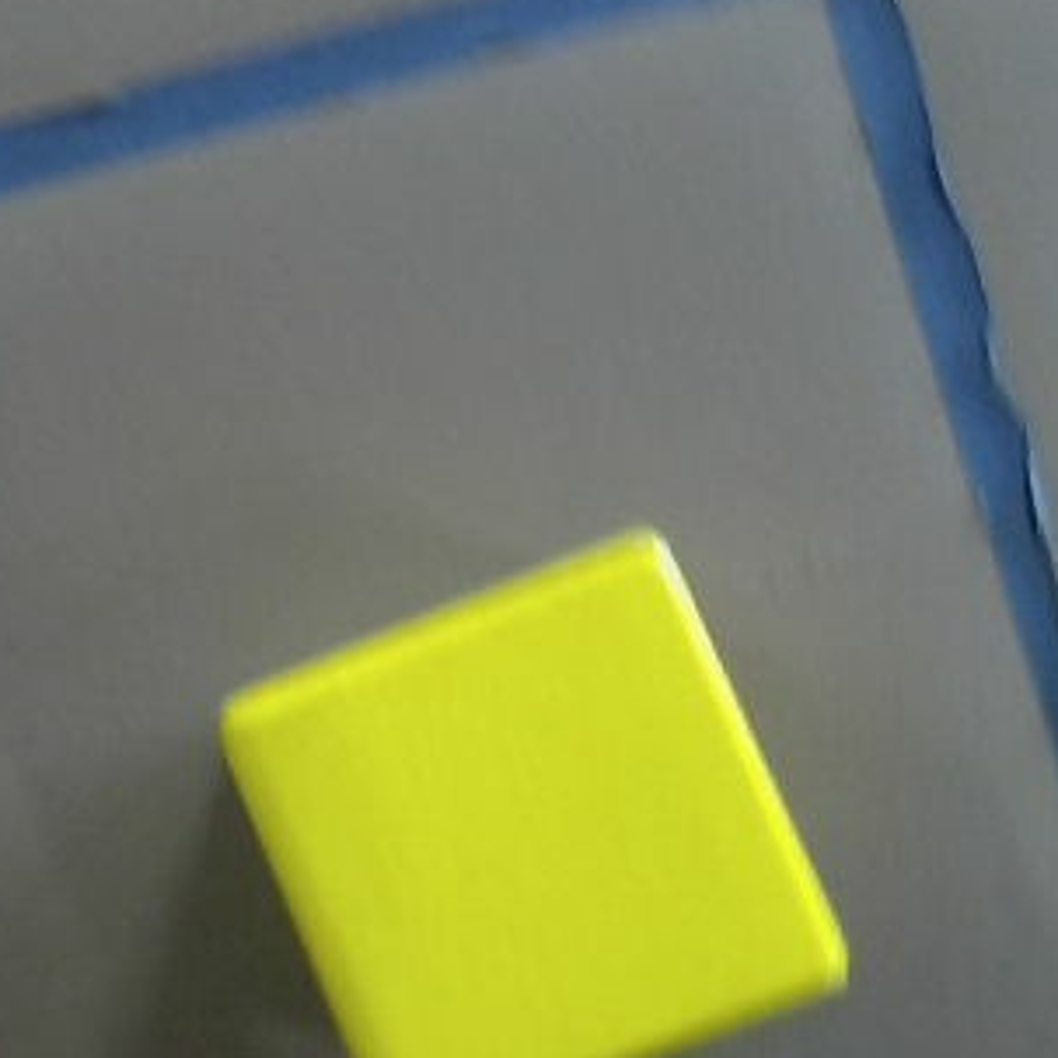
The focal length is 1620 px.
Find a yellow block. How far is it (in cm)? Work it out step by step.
Pixel: (549, 885)
Edges: (300, 936), (756, 750)
Span in pixels = sqrt((756 - 300)^2 + (936 - 750)^2) = 492 px
Real span: about 4.9 cm
Depth = focal length * real span / span in pixels = 1620 * 4.9 / 492 = 16.1 cm
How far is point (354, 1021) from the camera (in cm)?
16.1
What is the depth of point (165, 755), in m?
0.211
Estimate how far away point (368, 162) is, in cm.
21.2
